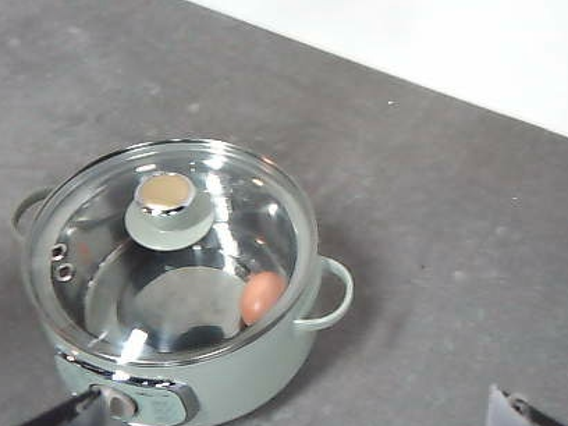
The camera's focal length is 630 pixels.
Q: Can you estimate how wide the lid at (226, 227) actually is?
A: approx. 23.4 cm
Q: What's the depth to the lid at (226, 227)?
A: approx. 60.9 cm
